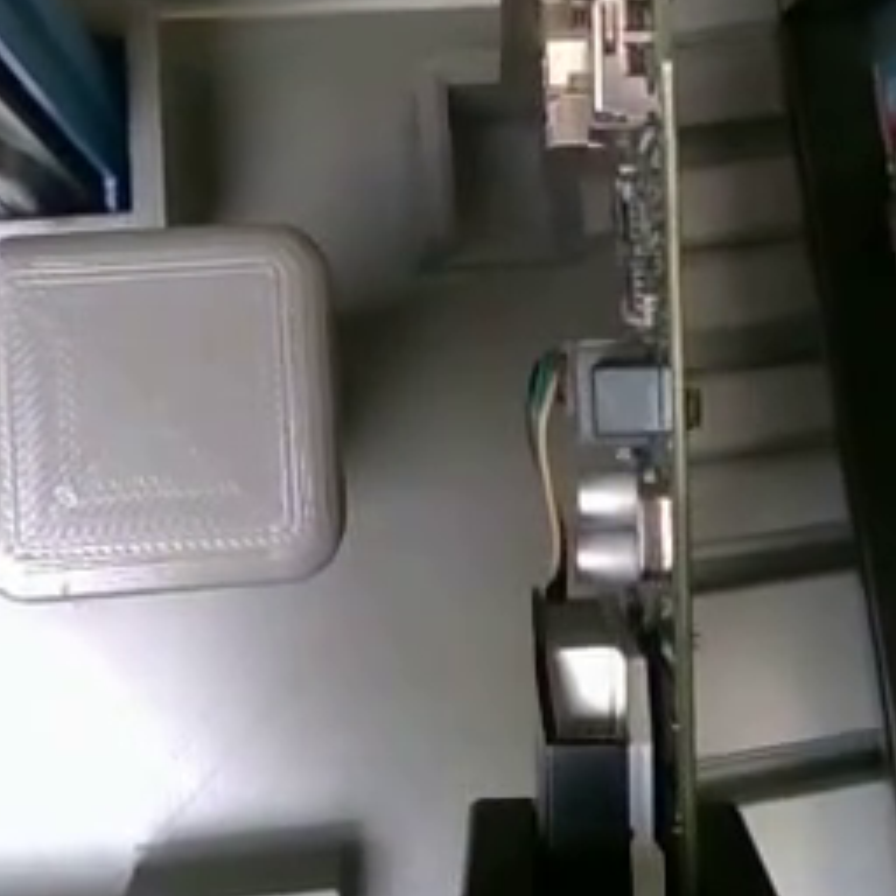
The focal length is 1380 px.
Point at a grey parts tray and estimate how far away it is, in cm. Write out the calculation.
Position in the image: (148, 369)
Endpoints: (139, 231), (162, 590)
Size in pixels = √((162 − 139)² + (590 − 231)²) = 360 px
True size ≈ 2.9 cm
Depth = focal length × true size / size in pixels = 1380 × 2.9 / 360 = 11.1 cm
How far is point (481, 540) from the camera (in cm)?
25.2
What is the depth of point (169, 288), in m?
0.111
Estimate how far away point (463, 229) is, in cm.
25.4
